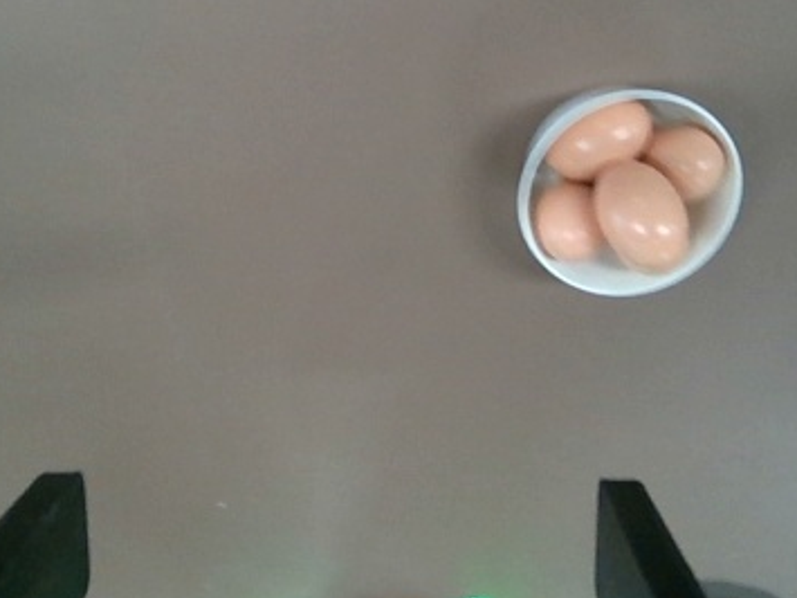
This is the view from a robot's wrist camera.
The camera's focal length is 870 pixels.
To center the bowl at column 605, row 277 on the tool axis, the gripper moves 12.4 centimetres right and 3.1 centimetres down.
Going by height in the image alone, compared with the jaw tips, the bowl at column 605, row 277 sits higher.
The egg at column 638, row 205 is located 30.7 centimetres from the end effector's fingertips.
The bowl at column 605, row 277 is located 34.4 centimetres from the end effector's fingertips.
